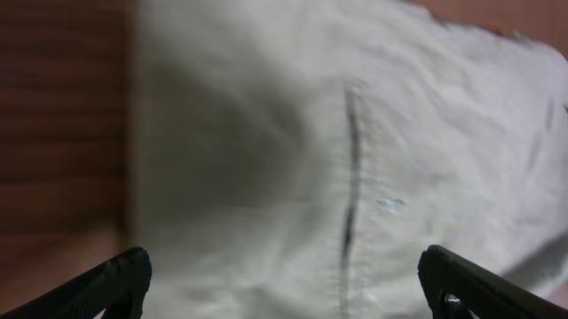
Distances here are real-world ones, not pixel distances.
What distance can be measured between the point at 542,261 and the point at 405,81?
0.918ft

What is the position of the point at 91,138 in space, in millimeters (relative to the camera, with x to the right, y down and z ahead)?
(-77, -9, 114)

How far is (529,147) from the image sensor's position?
313 mm

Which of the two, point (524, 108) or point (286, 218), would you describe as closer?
point (286, 218)

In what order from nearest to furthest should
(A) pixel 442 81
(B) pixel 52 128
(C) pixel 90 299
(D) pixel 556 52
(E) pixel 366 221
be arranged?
(C) pixel 90 299 < (B) pixel 52 128 < (E) pixel 366 221 < (A) pixel 442 81 < (D) pixel 556 52

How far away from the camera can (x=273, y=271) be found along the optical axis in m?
0.151

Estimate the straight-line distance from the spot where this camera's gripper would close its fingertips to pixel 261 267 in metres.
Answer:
0.058

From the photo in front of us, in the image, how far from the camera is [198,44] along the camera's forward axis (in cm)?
13.7

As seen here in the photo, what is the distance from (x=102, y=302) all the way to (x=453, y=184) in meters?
0.248

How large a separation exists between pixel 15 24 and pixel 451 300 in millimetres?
172

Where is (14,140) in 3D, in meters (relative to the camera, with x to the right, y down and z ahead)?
(-0.097, -0.007, 0.102)

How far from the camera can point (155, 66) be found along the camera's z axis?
0.127 metres

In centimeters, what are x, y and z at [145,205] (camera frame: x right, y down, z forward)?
(-6.0, 1.9, 12.2)

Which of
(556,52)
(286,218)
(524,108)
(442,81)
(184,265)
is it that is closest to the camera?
(184,265)

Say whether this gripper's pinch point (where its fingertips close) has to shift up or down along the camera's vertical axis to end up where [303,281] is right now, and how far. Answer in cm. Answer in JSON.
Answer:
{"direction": "down", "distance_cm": 3.4}

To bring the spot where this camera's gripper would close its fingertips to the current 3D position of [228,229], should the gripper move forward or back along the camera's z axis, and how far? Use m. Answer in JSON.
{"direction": "forward", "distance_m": 0.045}

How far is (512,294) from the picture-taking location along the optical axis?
0.061 metres

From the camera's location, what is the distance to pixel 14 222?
101 millimetres

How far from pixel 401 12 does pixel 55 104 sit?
0.222 m

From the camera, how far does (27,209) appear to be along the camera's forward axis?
0.103 meters

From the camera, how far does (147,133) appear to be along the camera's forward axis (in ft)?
0.407

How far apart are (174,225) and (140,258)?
0.119 feet

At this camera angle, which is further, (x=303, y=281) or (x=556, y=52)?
(x=556, y=52)

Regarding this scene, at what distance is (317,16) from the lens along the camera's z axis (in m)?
0.174

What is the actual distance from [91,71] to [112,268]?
0.081 m

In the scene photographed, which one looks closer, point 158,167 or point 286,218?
point 158,167

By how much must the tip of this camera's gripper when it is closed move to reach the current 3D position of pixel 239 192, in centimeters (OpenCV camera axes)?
(-2.2, -1.8, 4.8)
